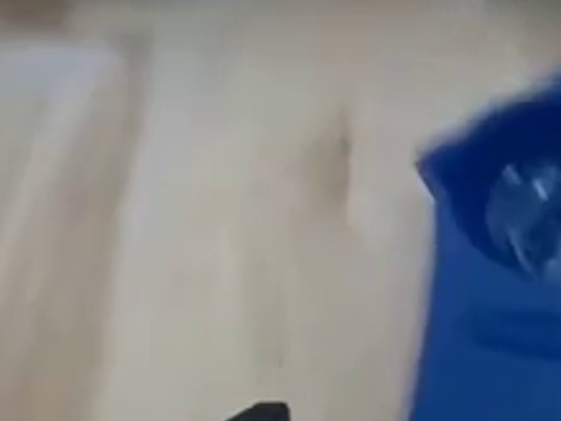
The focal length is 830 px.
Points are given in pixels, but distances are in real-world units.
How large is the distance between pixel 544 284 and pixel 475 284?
0.47 inches

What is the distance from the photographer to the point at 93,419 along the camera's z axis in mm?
174

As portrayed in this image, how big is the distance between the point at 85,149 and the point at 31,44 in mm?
56

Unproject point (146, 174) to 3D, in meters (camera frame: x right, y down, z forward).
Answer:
(-0.032, -0.008, 0.222)

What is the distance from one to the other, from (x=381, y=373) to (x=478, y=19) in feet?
0.385

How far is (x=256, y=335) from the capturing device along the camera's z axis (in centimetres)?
17.8

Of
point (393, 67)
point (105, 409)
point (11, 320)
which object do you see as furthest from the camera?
point (393, 67)

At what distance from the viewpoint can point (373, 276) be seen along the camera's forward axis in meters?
0.181

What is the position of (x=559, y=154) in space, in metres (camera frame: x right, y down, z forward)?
(0.057, -0.012, 0.165)

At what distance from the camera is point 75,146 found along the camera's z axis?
236 millimetres

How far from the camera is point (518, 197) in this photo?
16.0 centimetres

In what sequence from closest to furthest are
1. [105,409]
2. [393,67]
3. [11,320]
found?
1. [105,409]
2. [11,320]
3. [393,67]

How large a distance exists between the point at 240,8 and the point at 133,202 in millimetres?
79

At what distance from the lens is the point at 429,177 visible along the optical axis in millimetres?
162

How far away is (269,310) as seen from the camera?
0.182 metres

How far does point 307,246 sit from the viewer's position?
0.192 metres

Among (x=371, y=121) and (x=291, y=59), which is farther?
(x=291, y=59)

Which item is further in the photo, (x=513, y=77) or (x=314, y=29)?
(x=314, y=29)

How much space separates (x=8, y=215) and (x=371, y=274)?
95 millimetres

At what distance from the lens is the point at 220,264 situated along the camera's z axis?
19.5 cm

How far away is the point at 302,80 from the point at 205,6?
52mm

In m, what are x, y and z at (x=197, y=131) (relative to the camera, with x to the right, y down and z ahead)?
(-0.020, -0.020, 0.229)

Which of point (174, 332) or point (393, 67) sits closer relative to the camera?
point (174, 332)
